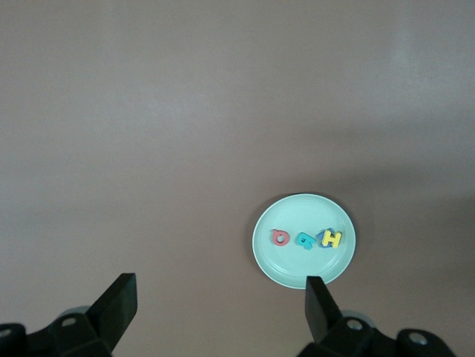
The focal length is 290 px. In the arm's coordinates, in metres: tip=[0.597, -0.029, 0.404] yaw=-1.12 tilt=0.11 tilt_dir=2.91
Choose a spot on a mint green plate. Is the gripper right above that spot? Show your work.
Mint green plate: pixel (307, 213)
Where the gripper would land: (248, 177)
Offset right in the image ≈ 0.115 m
Offset up in the image ≈ -0.074 m
Image right, in the arm's axes = (cos(yaw), sin(yaw)) = (cos(-1.12), sin(-1.12)) = (0.436, -0.900)
Image up, in the arm's axes = (-sin(yaw), cos(yaw)) = (0.900, 0.436)
Move = offset right · image right + offset up · image up = 0.115 · (0.436, -0.900) + (-0.074) · (0.900, 0.436) = (-0.016, -0.136) m
New position = tip + move = (0.597, -0.029) + (-0.016, -0.136) = (0.581, -0.165) m
Distance to move = √((-0.016)² + (-0.136)²) = 0.137 m
Lined up (within 0.02 m)? 0.137 ≥ 0.02, so no
